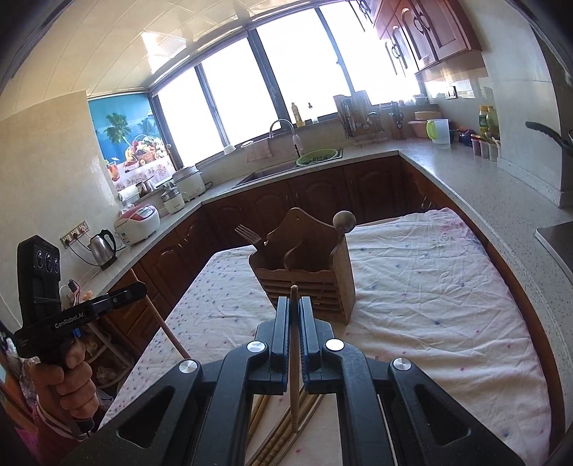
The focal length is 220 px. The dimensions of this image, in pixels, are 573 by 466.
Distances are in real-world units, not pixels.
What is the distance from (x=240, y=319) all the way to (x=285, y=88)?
77.30 inches

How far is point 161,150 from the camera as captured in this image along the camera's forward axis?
6.452 feet

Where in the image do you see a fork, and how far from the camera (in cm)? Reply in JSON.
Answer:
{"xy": [247, 233], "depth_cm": 37.3}

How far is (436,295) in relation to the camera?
0.314 meters

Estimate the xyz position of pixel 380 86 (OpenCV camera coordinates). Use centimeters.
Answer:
(76.3, -135.6, 140.5)

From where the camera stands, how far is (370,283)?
1.323 feet

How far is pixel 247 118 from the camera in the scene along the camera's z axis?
6.081ft

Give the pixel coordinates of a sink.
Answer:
(286, 168)

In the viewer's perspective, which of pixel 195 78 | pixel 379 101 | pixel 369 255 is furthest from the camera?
pixel 195 78

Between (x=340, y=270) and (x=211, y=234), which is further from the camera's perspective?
(x=211, y=234)

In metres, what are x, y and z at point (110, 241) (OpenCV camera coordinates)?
(-1.217, -0.029, 1.124)

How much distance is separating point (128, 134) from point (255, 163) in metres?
1.385

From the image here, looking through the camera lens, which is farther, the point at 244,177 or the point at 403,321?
the point at 244,177

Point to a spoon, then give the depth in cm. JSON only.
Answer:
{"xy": [343, 222], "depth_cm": 32.0}

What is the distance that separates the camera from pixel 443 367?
209 mm

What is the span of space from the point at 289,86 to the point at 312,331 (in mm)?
2101

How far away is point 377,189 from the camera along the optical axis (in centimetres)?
124.1

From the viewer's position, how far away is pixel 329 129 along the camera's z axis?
157.7cm

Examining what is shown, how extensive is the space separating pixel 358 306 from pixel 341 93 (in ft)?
6.123

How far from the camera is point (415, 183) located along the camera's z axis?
0.924 meters
